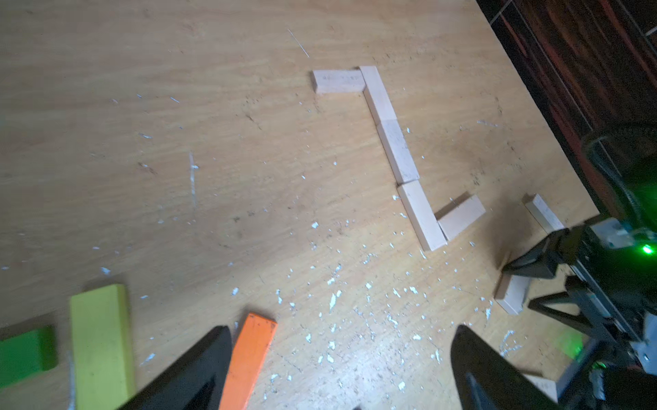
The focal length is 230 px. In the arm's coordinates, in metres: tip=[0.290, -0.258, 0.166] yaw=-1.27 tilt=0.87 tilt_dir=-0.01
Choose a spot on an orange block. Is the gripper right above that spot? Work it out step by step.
Orange block: pixel (256, 336)
Spot straight below the gripper: (284, 312)
Offset right in the image ≈ -0.026 m
Offset up in the image ≈ -0.018 m
Image right, in the arm's axes = (cos(yaw), sin(yaw)) = (cos(-1.27), sin(-1.27)) = (0.296, -0.955)
Image up, in the arm's axes = (-sin(yaw), cos(yaw)) = (0.955, 0.296)
Move = offset right × image right + offset up × image up = -0.026 × (0.296, -0.955) + (-0.018) × (0.955, 0.296) = (-0.025, 0.020) m
New position = tip + move = (0.290, -0.258) + (-0.025, 0.020) = (0.265, -0.238) m
Distance to move = √((-0.025)² + 0.020²) = 0.032 m
Lined up (within 0.02 m)? 0.032 ≥ 0.02, so no
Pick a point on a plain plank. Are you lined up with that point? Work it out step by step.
Plain plank: pixel (411, 192)
Spot straight below the gripper: (284, 312)
Offset right in the image ≈ 0.158 m
Offset up in the image ≈ 0.136 m
Image right, in the arm's axes = (cos(yaw), sin(yaw)) = (cos(-1.27), sin(-1.27)) = (0.296, -0.955)
Image up, in the arm's axes = (-sin(yaw), cos(yaw)) = (0.955, 0.296)
Move = offset right × image right + offset up × image up = 0.158 × (0.296, -0.955) + 0.136 × (0.955, 0.296) = (0.177, -0.111) m
New position = tip + move = (0.290, -0.258) + (0.177, -0.111) = (0.467, -0.369) m
Distance to move = √(0.177² + (-0.111)²) = 0.209 m
Lined up (within 0.02 m)? 0.209 ≥ 0.02, so no
